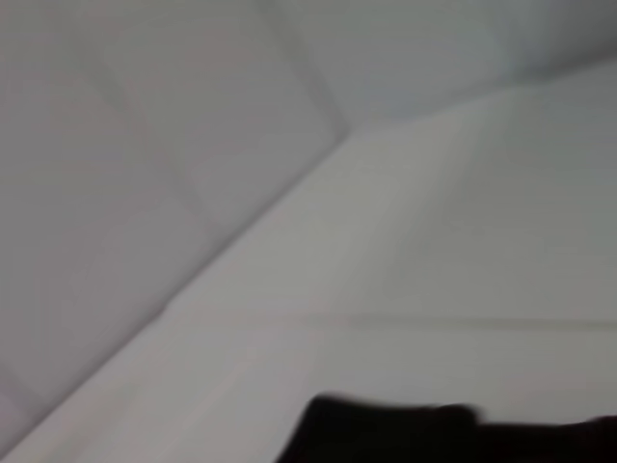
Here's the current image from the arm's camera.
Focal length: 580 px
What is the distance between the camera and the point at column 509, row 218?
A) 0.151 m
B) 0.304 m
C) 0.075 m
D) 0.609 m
D)
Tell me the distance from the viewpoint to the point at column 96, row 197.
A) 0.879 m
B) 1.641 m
A)
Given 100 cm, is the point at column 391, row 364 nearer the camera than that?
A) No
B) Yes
B)
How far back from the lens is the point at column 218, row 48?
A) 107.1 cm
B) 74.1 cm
A)
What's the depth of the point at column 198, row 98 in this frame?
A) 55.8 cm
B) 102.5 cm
B)
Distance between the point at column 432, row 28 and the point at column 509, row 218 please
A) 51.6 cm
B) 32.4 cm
A)
